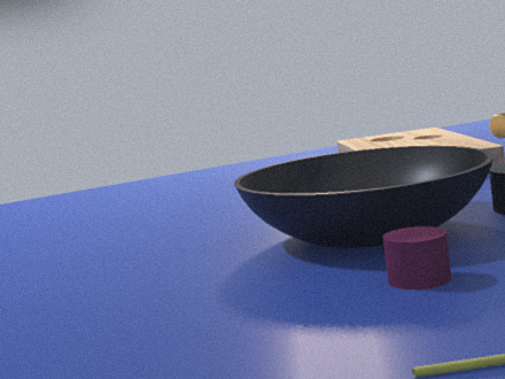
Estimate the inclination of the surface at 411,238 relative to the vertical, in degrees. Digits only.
88
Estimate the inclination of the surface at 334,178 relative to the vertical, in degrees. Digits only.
36
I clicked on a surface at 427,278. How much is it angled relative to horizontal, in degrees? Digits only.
90
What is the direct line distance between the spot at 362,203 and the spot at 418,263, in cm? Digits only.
5
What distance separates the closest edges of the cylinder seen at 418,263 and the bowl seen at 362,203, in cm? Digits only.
2
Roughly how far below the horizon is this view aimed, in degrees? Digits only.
10
